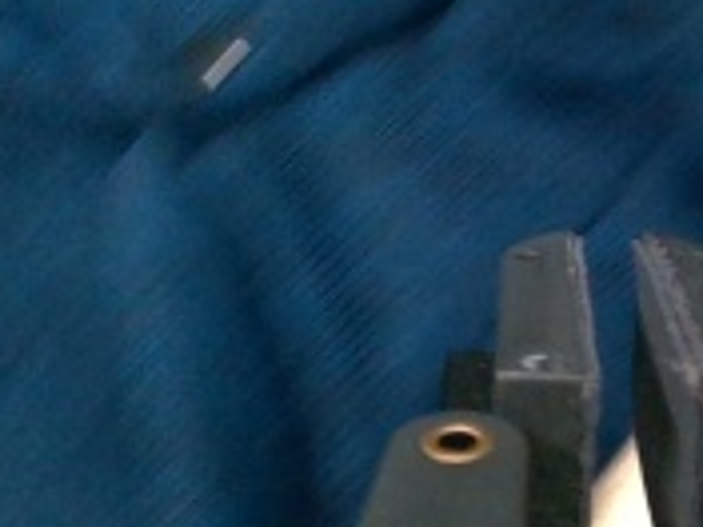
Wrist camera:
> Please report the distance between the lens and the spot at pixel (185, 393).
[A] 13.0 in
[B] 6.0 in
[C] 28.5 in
[B] 6.0 in
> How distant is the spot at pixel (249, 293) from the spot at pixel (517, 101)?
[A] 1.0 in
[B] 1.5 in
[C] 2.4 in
[C] 2.4 in
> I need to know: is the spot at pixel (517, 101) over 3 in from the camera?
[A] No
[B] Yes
[B] Yes
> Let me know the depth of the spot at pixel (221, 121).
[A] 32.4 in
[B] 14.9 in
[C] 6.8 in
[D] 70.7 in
[C] 6.8 in
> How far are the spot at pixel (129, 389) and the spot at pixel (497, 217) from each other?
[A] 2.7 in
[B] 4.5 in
[A] 2.7 in
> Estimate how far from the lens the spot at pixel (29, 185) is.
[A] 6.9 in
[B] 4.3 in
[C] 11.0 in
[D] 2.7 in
[A] 6.9 in
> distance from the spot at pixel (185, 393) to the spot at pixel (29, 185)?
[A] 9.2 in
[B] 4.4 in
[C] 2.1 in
[C] 2.1 in
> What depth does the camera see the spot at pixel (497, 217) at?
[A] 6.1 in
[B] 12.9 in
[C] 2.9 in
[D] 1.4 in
[A] 6.1 in
